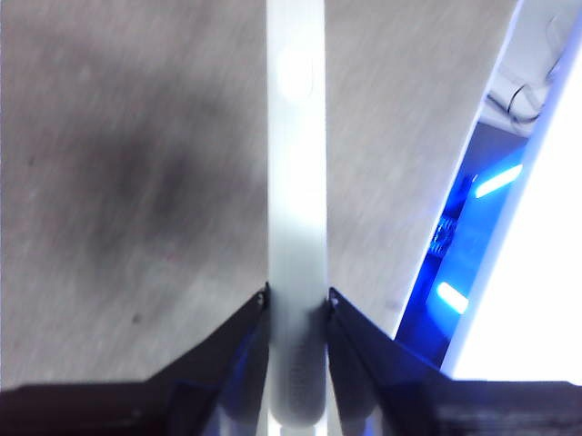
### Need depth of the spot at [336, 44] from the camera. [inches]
It's roughly 10.0 inches from the lens.

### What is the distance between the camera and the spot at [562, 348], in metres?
Roughly 0.244 metres from the viewpoint.

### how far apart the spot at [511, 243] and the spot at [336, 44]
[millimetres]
Roughly 159 millimetres.

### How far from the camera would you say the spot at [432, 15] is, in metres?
I'd estimate 0.250 metres.

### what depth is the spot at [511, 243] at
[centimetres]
Around 24.2 centimetres.

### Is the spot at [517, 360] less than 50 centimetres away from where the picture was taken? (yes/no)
yes

